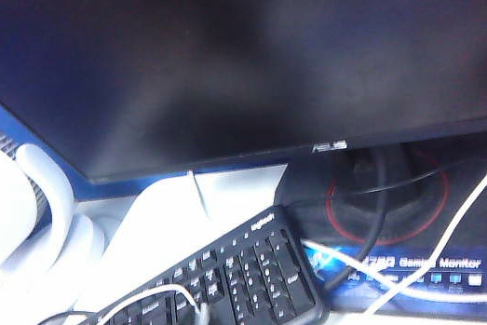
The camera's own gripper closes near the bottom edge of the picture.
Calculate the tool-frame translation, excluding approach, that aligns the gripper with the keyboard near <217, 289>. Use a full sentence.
To center the keyboard near <217, 289> on the tool axis, the gripper moves 1.8 cm to the left and 26.3 cm down.
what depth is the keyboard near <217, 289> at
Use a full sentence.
Measured from the camera, the keyboard near <217, 289> is 42.6 cm away.
